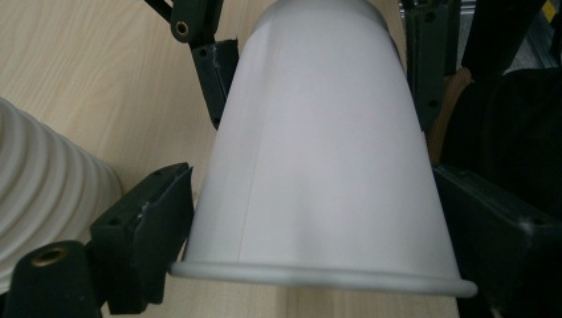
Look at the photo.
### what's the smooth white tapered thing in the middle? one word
Cup

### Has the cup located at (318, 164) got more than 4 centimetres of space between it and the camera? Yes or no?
yes

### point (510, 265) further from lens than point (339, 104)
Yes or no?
no

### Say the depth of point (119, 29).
It's roughly 26.7 centimetres from the lens.

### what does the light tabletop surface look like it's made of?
Wood or wood-look laminate

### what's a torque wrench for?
Tightening bolts to a set torque

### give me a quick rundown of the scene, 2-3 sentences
A plain white cup sits between the dark gripper fingers, with its wide rim toward the bottom of the view. A ribbed white object that looks like a stack of cups is at the left edge. There's a light surface with a wood grain underneath, and something dark on the right.

